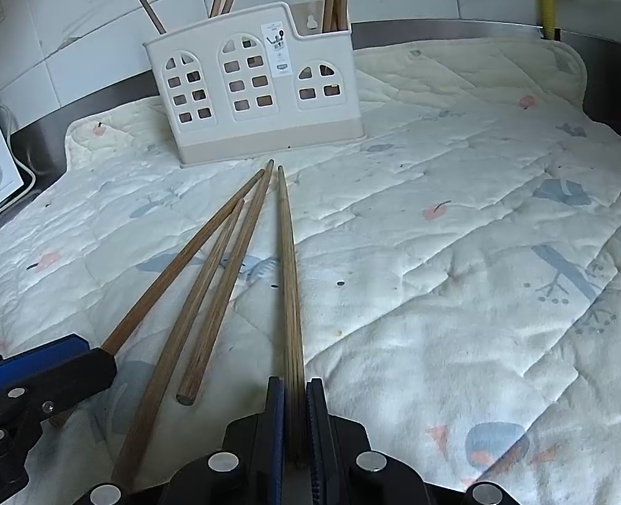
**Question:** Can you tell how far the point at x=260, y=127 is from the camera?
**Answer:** 0.340 meters

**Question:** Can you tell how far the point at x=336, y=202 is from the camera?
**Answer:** 0.243 meters

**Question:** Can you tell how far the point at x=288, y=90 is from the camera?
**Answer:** 0.320 meters

